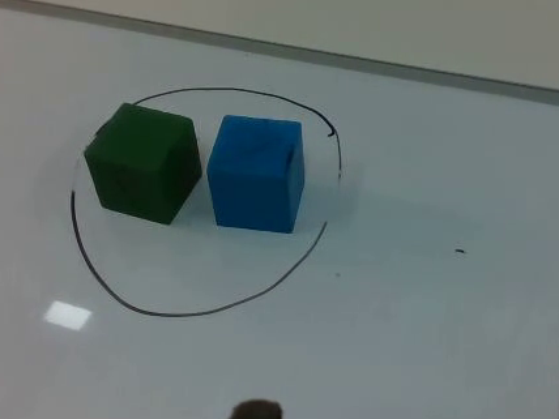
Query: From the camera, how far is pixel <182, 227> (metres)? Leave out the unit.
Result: 0.500
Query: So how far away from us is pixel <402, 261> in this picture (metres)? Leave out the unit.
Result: 0.471
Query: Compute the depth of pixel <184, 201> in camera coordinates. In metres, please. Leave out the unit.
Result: 0.513
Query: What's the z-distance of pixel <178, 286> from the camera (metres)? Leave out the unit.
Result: 0.468
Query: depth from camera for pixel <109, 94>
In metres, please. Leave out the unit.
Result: 0.596
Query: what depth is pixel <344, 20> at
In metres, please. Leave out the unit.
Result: 0.654
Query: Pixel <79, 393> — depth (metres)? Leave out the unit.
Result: 0.422
